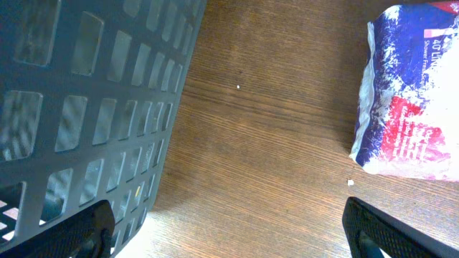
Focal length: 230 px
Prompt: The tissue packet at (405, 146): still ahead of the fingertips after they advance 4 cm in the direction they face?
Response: yes

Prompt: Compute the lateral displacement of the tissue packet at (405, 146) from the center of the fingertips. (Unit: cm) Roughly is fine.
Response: 13 right

